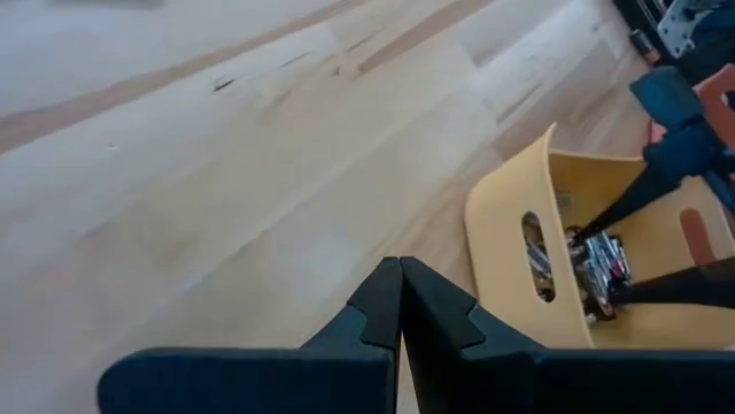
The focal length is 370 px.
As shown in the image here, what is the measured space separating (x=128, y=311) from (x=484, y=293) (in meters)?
0.195

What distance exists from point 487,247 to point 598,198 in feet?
0.454

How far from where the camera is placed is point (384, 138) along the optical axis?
0.246m

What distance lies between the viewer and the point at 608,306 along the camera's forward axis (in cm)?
28.6

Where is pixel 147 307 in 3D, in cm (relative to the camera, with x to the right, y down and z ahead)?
(-9.6, 4.2, 16.0)

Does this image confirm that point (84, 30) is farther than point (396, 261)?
Yes

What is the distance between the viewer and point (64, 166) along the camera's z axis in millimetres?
158

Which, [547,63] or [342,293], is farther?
[547,63]

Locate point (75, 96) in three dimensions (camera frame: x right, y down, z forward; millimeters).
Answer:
(-133, -51, 166)

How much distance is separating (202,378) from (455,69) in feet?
1.004

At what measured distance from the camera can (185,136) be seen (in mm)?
185

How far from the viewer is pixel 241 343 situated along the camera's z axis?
0.174 m

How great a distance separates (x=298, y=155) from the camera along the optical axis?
0.212 m

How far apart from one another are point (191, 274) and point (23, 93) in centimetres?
10.4

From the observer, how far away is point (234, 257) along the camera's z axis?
0.597ft

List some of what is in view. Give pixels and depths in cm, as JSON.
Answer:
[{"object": "tray", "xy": [505, 246], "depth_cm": 22.6}]

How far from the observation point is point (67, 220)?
154 millimetres
